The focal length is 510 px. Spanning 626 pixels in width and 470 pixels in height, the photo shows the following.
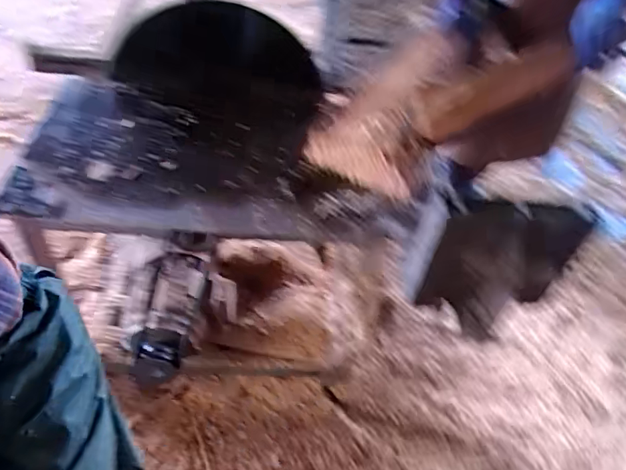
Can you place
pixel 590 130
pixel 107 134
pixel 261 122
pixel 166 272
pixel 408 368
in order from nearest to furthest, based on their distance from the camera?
pixel 107 134 < pixel 261 122 < pixel 166 272 < pixel 408 368 < pixel 590 130

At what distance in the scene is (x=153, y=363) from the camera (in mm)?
1191

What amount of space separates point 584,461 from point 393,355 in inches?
21.35

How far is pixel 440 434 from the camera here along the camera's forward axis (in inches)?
52.15

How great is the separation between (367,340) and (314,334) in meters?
0.285

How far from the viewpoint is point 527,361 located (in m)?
1.510

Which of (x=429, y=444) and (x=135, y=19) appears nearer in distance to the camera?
(x=429, y=444)

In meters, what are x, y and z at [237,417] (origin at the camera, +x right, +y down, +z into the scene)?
(-0.198, 0.477, 1.338)

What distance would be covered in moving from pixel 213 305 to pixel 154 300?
0.137 metres

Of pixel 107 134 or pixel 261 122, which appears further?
pixel 261 122

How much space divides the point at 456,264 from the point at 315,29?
2267mm

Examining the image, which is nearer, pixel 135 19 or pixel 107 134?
pixel 107 134

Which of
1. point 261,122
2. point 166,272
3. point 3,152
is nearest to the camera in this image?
point 261,122

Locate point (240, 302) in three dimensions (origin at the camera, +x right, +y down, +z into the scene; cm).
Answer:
(-18.9, 17.5, 133.3)

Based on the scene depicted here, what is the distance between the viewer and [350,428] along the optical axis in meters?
1.328

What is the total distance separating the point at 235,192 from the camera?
85.0 centimetres

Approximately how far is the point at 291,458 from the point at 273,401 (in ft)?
0.488

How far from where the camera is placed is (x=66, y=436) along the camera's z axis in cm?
34.6

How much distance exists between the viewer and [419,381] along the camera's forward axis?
140.2cm

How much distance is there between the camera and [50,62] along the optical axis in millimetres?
1129

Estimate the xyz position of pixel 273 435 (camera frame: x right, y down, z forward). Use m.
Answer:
(-0.101, 0.511, 1.304)

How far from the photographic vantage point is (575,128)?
2171mm

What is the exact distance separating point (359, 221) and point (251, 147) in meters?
0.254
